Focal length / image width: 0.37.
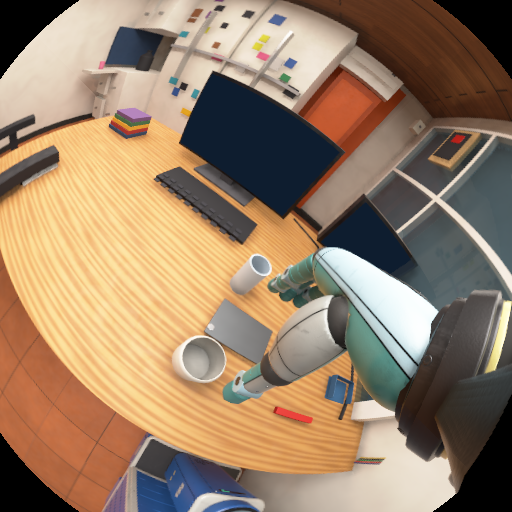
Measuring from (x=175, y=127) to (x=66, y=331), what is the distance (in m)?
2.731

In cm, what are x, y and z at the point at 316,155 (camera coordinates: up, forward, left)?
(39.1, 63.2, -23.6)

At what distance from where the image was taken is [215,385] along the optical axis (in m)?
0.377

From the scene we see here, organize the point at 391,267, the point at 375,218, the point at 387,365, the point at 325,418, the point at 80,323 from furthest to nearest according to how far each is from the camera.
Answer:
the point at 391,267, the point at 375,218, the point at 325,418, the point at 80,323, the point at 387,365

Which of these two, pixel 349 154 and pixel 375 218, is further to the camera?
pixel 349 154

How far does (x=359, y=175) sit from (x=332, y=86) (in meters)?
1.269

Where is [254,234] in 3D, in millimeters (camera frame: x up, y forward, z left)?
(89, 775, 6)

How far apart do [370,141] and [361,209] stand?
1997mm

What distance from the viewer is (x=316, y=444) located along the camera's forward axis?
1.193 feet

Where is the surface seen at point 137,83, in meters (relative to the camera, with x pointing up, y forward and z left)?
(2.319, 1.375, 1.593)

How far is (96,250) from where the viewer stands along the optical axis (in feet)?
1.267

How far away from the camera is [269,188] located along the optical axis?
790mm

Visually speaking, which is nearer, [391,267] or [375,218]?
[375,218]

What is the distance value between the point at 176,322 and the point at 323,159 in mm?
743

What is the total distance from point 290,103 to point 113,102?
2375 millimetres

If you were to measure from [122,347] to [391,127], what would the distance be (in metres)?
3.080

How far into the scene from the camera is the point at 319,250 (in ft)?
0.467

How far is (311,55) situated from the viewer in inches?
40.79

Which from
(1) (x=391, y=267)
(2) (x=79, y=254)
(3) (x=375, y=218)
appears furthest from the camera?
(1) (x=391, y=267)

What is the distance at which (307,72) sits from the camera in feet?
3.889

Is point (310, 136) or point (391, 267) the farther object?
point (391, 267)

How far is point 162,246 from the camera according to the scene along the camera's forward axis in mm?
517

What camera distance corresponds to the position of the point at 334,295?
91 millimetres
